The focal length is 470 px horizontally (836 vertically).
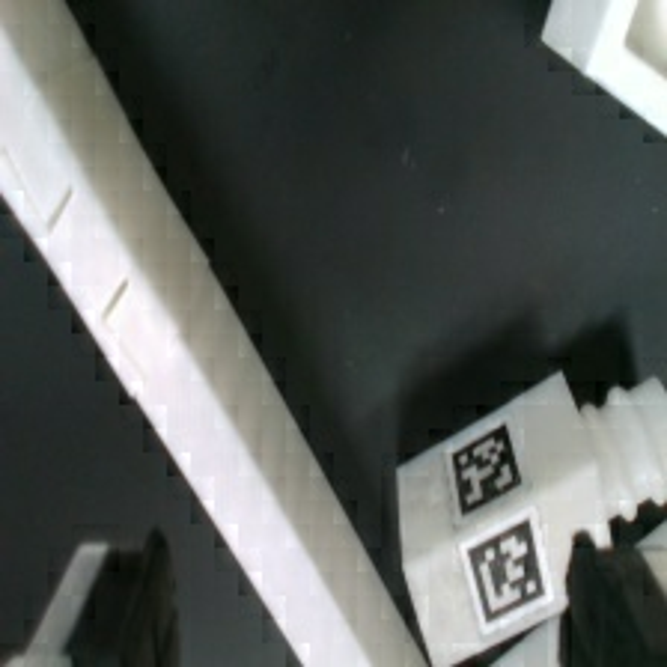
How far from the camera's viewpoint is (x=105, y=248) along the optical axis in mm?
134

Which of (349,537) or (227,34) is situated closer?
(227,34)

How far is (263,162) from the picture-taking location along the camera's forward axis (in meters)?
0.15

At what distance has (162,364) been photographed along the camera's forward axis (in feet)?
0.47

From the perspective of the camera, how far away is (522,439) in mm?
161

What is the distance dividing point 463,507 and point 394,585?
0.05 meters

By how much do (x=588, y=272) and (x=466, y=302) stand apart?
0.130ft

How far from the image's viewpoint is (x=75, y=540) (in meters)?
0.20

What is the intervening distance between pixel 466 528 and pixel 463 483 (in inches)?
0.44

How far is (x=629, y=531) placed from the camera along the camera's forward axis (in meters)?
0.18

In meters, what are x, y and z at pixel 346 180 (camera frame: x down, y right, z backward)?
(-0.027, 0.003, -0.153)

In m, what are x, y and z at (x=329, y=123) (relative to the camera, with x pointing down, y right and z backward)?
(-0.036, -0.003, -0.149)

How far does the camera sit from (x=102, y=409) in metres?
0.18

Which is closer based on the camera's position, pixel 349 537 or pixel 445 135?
pixel 445 135

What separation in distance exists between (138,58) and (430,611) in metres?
0.14

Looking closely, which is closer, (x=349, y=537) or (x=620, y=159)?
(x=620, y=159)

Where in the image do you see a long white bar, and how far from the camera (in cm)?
(180,329), 14.2 cm

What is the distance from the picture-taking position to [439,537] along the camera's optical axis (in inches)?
6.31
